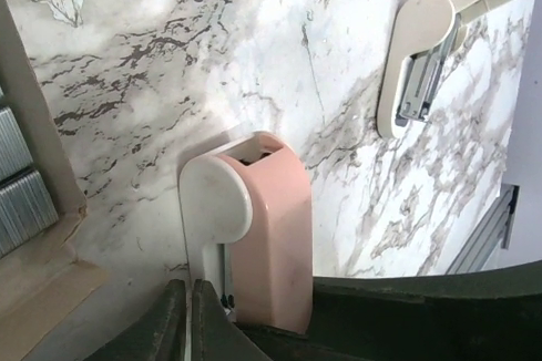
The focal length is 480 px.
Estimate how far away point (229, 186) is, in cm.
12.6
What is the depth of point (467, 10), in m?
0.22
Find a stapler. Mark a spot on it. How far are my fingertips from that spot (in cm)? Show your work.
Where the fingertips would meet: pixel (188, 290), depth ~ 14.9 cm
Stapler: pixel (244, 185), depth ~ 12.4 cm
Ahead = object depth - fingertip depth = 12.4 - 14.9 = -2.5 cm
Right of the fingertips ~ 1.6 cm
Down from the fingertips ~ -3.0 cm
Total distance = sqrt(ahead**2 + right**2 + down**2) = sqrt((-2.5)**2 + 1.6**2 + (-3.0)**2) = 4.2 cm
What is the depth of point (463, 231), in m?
0.45
